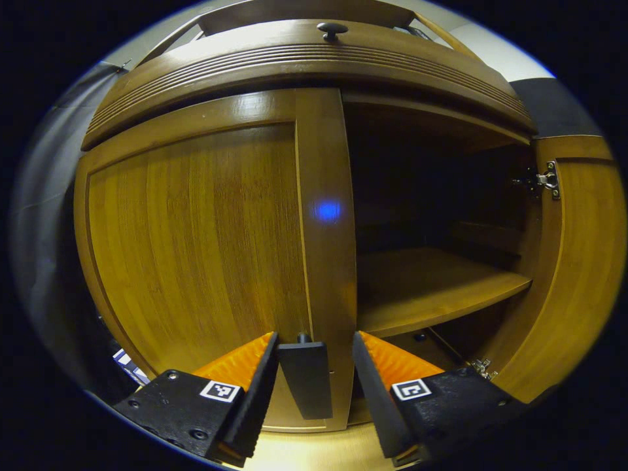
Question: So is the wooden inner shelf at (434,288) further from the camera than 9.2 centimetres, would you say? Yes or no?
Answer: Yes.

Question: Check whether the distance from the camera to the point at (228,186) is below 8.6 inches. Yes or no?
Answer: Yes.

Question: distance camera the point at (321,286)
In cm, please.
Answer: 13.4 centimetres.

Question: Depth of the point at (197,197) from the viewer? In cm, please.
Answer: 12.2 centimetres.

